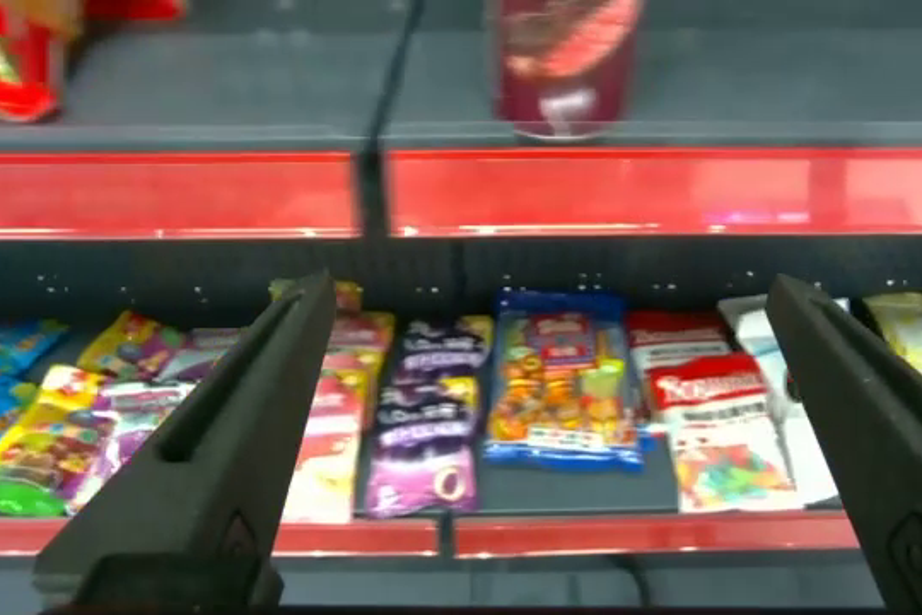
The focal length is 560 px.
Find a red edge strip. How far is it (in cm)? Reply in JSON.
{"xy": [227, 195], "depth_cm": 30.7}
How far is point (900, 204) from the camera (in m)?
0.328
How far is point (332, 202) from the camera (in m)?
0.309
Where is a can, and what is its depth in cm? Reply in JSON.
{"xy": [560, 40], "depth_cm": 23.4}
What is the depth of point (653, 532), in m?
0.568
